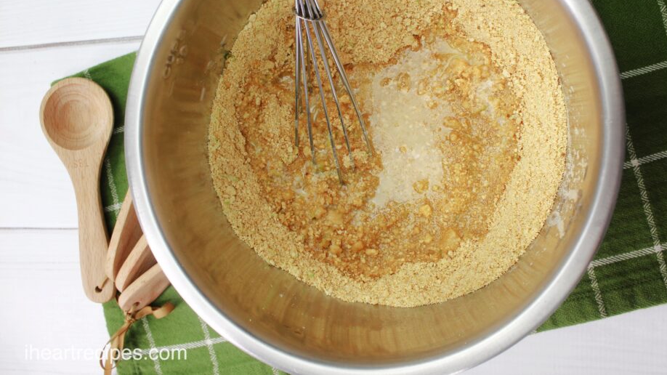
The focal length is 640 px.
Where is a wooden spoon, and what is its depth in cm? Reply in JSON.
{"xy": [83, 160], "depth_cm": 39.1}
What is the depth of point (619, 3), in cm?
37.2
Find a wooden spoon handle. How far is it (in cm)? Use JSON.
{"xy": [91, 235], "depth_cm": 39.2}
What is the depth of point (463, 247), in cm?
36.9
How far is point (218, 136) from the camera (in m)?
0.361
